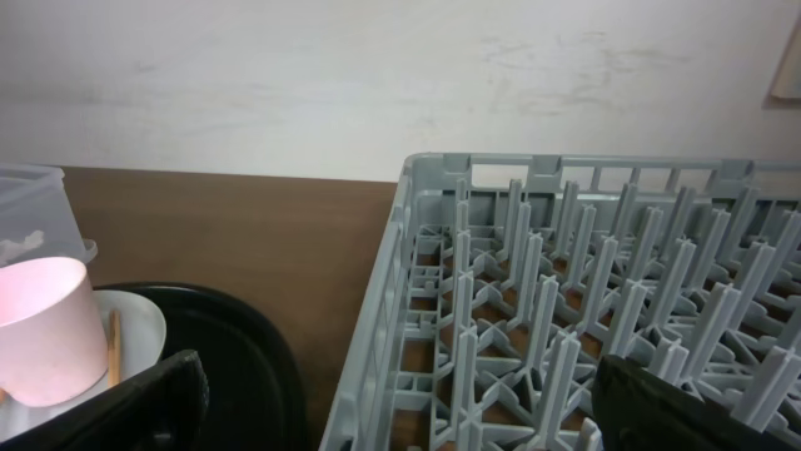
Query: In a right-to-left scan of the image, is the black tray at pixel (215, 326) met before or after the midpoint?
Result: After.
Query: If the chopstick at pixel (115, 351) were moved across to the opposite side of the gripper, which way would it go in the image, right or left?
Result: Right.
